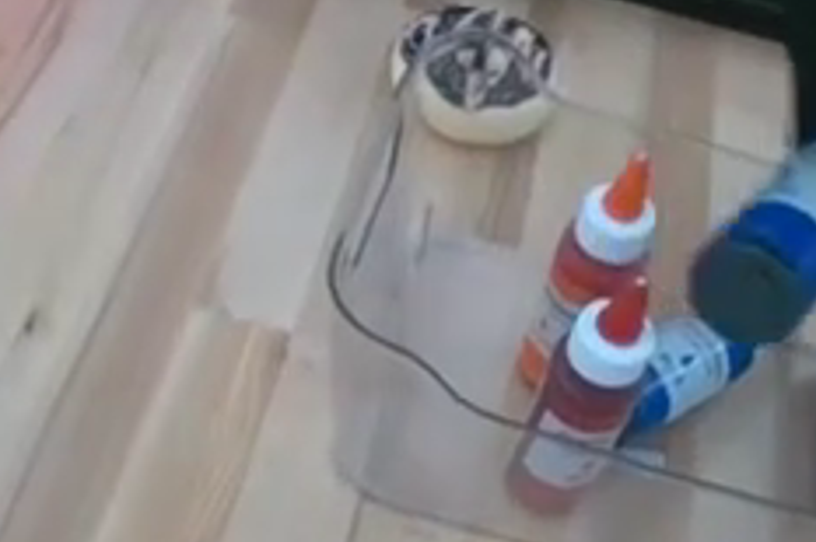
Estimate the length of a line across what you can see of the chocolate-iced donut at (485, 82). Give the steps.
Actual size ≈ 8.0 cm
Edge pixels: (390, 75), (551, 75)
Size in the image = 551 - 390 = 161 px
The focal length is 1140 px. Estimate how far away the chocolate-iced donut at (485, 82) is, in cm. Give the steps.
Depth = focal length × actual size / size in the image = 1140 × 8.0 / 161 = 56.6 cm
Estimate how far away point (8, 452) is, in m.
0.427
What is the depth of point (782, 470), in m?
0.490
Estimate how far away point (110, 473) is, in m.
0.429
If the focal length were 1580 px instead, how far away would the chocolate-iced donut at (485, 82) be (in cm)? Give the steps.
Depth = focal length × actual size / size in the image = 1580 × 8.0 / 161 = 78.5 cm
